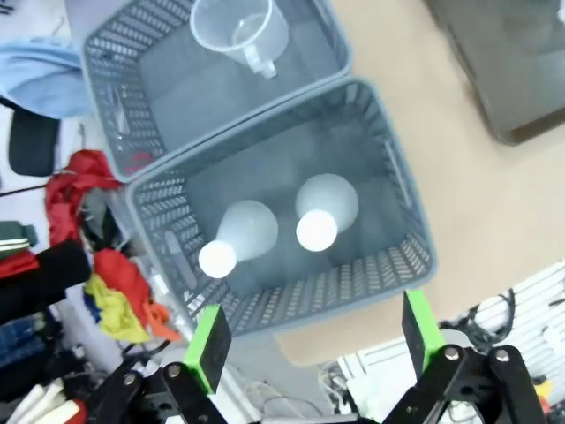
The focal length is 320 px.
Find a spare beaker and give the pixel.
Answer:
[237,31]

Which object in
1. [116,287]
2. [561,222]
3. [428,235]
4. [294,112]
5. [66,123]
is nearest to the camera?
[428,235]

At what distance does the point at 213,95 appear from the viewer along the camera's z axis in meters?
0.433

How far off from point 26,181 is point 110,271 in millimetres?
1078

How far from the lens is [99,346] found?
71.93 inches

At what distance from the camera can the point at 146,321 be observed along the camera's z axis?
4.476ft

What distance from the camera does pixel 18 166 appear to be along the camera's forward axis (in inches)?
44.67

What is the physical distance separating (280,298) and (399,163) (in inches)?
9.34

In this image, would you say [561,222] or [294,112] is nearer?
[294,112]

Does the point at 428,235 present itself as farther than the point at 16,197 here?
No

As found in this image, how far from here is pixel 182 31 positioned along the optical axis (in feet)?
1.374

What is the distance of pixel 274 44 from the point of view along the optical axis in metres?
0.350

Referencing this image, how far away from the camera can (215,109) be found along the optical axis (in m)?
0.436

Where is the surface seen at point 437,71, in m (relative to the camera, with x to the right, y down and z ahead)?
(0.206, -0.197, 0.370)

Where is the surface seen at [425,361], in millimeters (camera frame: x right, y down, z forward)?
(48, 49, 95)

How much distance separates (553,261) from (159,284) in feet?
4.964

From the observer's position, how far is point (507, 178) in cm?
38.1

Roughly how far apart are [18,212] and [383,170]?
7.957ft
